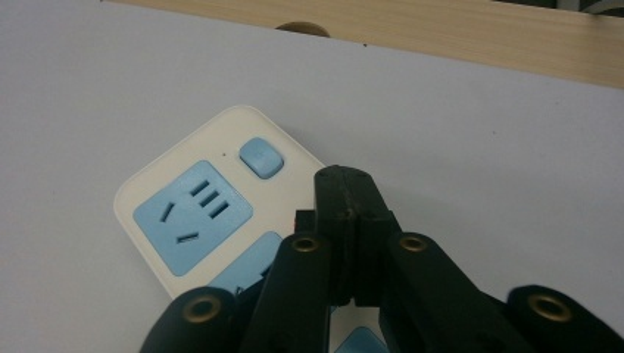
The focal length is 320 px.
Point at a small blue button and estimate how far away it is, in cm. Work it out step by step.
Pixel: (262, 158)
Opposite edges: (250, 168), (272, 146)
Size in pixels = sqrt((272 - 250)^2 + (168 - 146)^2) = 31 px
Real size ≈ 1.2 cm
Depth = focal length * real size / size in pixels = 320 * 1.2 / 31 = 12.4 cm
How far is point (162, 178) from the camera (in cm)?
12.6
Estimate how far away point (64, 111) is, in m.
0.190
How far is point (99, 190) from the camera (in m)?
0.161
